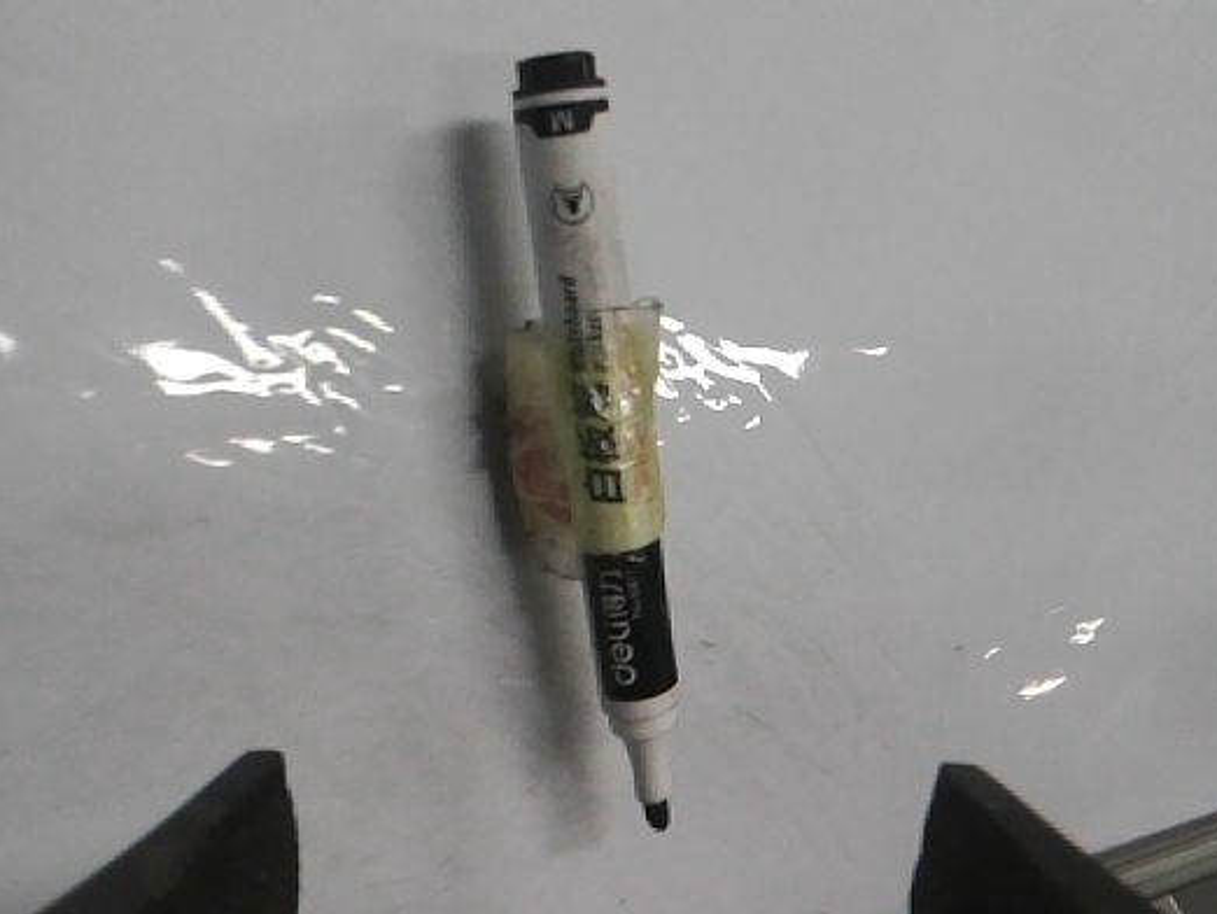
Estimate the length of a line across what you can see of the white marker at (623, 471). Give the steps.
Actual size ~ 12.2 cm
Endpoints: (560, 55), (668, 767)
Size in pixels = sqrt((668 - 560)**2 + (767 - 55)**2) = 720 px
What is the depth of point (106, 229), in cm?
16.8
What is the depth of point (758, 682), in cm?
25.4
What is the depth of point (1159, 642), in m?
0.327
